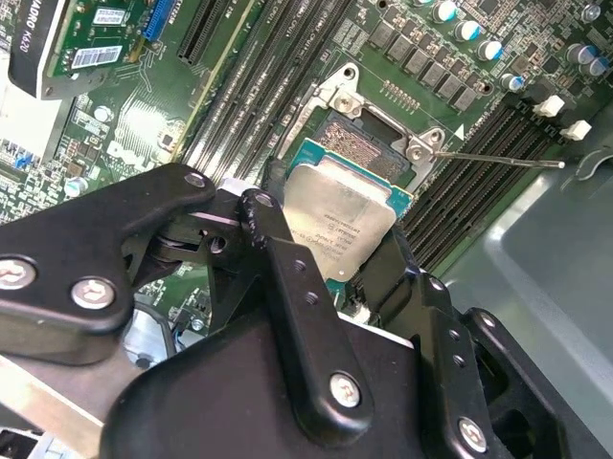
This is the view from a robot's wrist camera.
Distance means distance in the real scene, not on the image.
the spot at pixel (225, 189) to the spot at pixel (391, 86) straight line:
11.2 centimeters
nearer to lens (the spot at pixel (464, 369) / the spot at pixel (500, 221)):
The spot at pixel (464, 369)
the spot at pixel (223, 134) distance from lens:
19.5 centimeters
